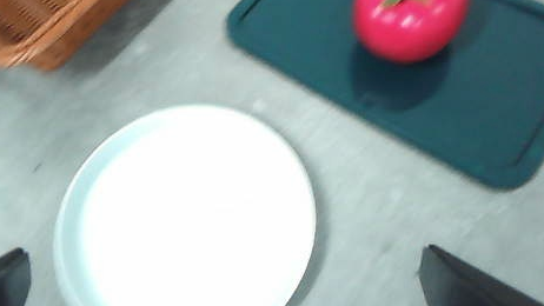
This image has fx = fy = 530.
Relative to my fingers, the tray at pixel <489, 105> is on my right.
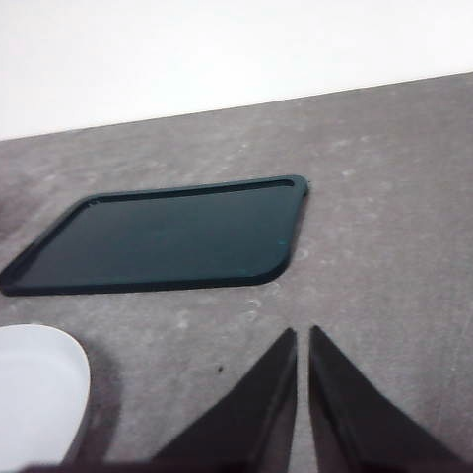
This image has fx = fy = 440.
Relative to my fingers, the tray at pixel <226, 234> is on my left.
